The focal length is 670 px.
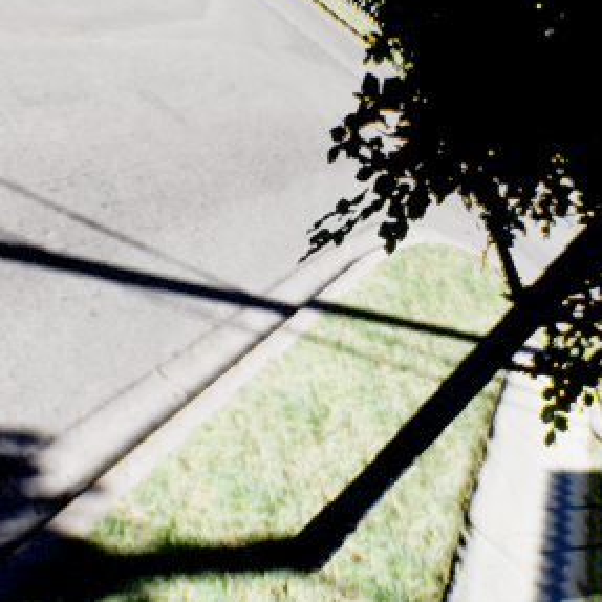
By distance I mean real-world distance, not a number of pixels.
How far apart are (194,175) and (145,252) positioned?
174 cm

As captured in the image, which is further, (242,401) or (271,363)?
(271,363)

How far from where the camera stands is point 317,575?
4.15 metres

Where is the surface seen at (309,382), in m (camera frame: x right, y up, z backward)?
(0.09, -0.63, -5.47)

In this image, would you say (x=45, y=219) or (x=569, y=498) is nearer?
(x=45, y=219)

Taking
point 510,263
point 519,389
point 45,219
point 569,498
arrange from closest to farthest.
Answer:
point 510,263 < point 45,219 < point 569,498 < point 519,389

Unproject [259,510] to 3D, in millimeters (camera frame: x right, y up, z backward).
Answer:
(-239, -1260, -4263)

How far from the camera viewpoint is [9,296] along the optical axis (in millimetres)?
4572

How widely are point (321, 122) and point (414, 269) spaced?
3790 mm

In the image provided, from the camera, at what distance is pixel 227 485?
168 inches

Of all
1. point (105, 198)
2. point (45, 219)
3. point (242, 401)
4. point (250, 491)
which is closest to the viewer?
point (250, 491)

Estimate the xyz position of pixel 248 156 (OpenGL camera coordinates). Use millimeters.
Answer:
(-634, 1835, -8328)

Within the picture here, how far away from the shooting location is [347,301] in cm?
679

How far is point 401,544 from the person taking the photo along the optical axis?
4.72 m

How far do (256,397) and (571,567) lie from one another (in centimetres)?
303

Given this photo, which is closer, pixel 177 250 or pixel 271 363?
pixel 271 363

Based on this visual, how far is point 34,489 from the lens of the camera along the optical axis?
12.2 feet

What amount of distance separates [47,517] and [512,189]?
2838 millimetres

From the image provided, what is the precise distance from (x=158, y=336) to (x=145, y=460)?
3.97 feet

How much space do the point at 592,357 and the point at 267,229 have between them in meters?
5.19

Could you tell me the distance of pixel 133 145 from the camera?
6.91m

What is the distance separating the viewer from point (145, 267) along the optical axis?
18.3ft

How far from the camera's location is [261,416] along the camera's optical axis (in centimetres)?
488
